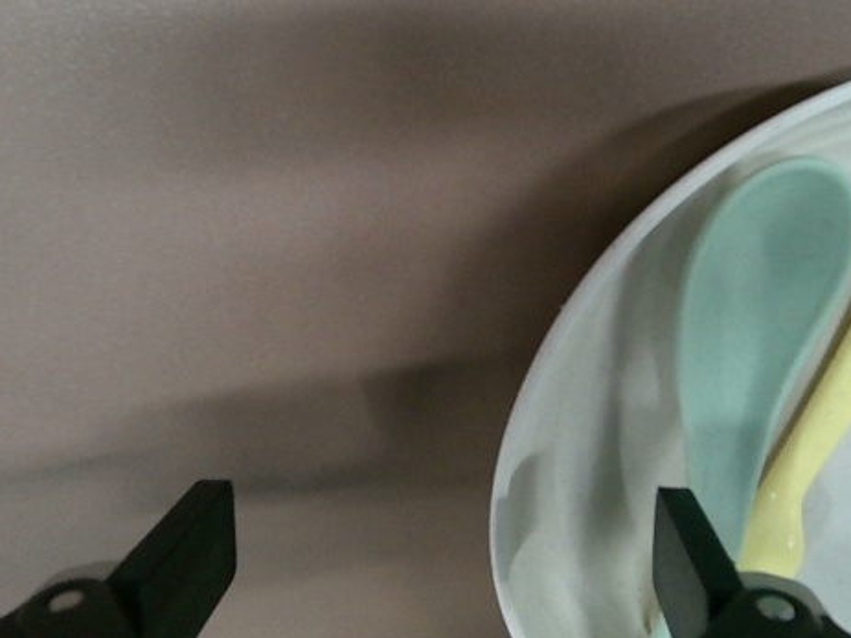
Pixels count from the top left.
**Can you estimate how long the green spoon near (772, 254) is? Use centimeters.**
~7.6 centimetres

